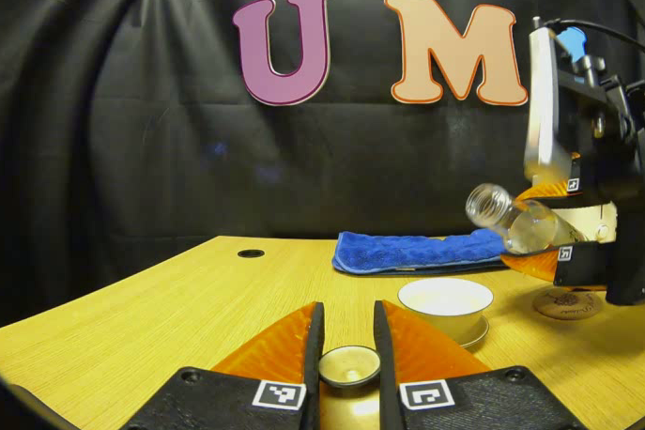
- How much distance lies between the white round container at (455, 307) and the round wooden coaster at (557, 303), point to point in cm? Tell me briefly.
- Estimated: 17.6 centimeters.
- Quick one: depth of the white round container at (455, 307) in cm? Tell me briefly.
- About 22.6 centimeters.
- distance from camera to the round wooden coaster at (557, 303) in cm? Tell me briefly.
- It's 27.7 centimeters away.
